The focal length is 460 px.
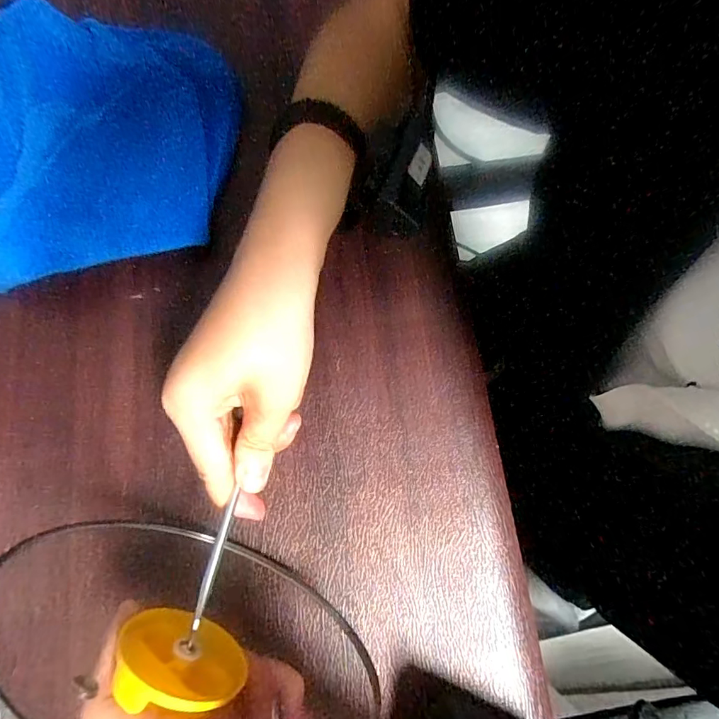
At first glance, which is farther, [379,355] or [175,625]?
[379,355]

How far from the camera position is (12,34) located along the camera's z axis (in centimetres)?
32.5

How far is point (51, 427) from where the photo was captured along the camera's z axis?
0.295 metres

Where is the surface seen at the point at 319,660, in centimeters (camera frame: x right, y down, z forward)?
(-2.3, 17.0, 26.5)

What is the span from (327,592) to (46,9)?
46.1 cm

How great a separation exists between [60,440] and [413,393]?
23.2 centimetres

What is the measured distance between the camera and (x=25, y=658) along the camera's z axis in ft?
0.842

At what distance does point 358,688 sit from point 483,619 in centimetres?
8.2

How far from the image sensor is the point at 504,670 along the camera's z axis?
0.277 meters

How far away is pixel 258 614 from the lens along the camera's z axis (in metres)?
0.271

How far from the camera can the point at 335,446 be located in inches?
11.87

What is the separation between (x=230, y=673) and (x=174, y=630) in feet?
0.113

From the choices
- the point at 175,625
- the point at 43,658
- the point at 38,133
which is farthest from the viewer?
the point at 38,133

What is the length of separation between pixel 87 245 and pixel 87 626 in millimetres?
230

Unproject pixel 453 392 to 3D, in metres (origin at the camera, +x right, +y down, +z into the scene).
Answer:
(0.063, 0.022, 0.315)

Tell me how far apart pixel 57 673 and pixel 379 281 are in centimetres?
30.0

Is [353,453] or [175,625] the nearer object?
[175,625]

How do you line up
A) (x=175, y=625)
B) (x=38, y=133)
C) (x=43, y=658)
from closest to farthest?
(x=175, y=625) → (x=43, y=658) → (x=38, y=133)

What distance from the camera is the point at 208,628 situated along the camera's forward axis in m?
0.216

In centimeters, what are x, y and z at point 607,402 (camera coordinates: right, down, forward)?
(12.9, 2.2, 24.6)

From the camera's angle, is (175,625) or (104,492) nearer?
(175,625)

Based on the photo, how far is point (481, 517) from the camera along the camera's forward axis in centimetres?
29.4

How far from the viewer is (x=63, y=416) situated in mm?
297
